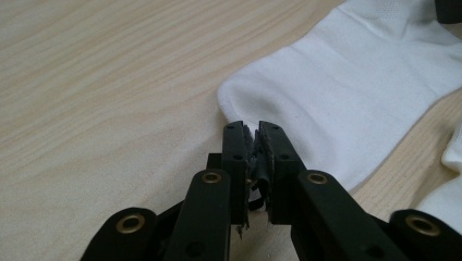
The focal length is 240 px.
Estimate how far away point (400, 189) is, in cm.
11.1
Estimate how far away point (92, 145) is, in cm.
11.2
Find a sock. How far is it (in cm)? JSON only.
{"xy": [345, 87], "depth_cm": 13.1}
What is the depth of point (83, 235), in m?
0.094
